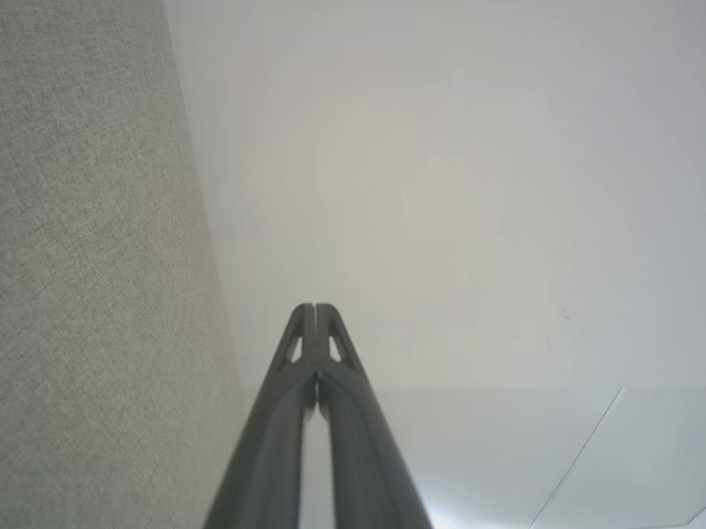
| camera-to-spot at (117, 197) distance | 8.3 inches |
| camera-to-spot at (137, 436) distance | 9.2 inches |
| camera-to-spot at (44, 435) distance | 6.2 inches |
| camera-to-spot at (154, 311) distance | 10.1 inches |
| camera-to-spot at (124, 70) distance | 8.7 inches |
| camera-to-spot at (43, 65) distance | 6.0 inches |
